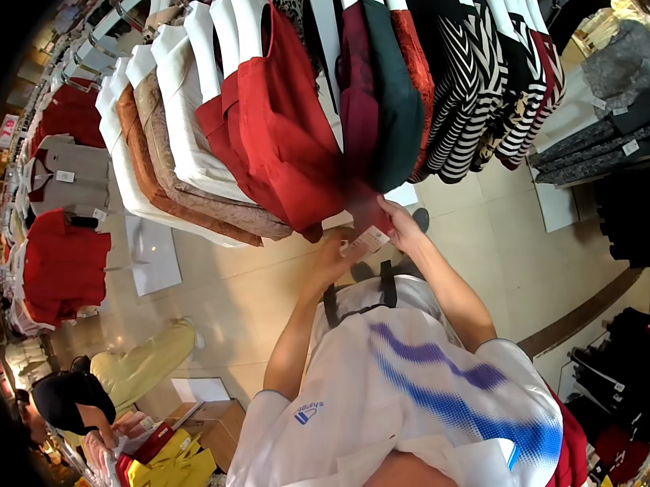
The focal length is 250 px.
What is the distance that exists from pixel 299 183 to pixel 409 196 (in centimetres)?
116.4

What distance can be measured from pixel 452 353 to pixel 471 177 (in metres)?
1.405

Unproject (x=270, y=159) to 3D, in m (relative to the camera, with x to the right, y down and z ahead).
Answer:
(-0.055, -0.083, 0.234)

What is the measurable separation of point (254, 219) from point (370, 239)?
0.839ft

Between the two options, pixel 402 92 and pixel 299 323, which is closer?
pixel 402 92

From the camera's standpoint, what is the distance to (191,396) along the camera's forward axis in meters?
1.575

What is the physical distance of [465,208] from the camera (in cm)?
138.9

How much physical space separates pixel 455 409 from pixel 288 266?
1.088 metres

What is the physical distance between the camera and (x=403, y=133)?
26.9 centimetres

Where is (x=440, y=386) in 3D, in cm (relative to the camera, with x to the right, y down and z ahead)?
(12.5, 16.2, 22.5)

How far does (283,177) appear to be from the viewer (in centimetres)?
26.4

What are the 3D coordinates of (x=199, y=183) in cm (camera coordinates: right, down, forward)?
(-18.2, -8.5, 32.0)

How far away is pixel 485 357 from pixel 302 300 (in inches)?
12.08

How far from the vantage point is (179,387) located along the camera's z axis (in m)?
1.591

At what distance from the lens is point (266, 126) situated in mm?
217

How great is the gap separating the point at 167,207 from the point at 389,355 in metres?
0.421

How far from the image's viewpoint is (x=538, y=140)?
1.306 meters

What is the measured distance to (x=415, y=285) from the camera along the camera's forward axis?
1.856 ft

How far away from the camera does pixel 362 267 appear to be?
131.6 cm
